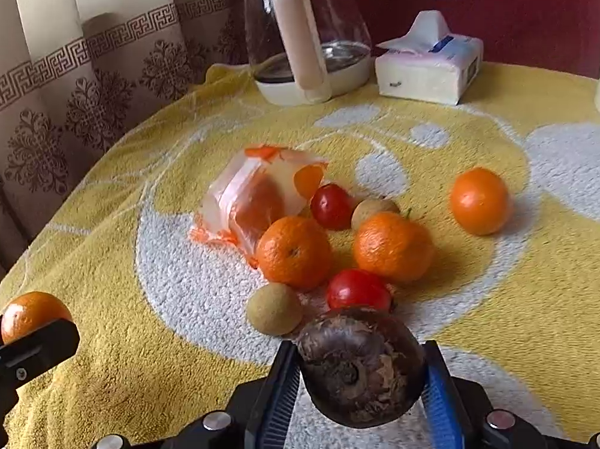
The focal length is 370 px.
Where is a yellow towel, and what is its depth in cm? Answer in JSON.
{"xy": [587, 314], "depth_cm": 16.1}
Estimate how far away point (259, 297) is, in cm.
17.1
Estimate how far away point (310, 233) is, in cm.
18.5
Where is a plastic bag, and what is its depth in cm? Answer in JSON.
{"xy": [264, 184], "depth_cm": 21.0}
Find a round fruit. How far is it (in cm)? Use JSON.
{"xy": [294, 254], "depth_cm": 18.1}
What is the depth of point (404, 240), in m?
0.172
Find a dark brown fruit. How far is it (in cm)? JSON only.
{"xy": [364, 365], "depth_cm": 10.4}
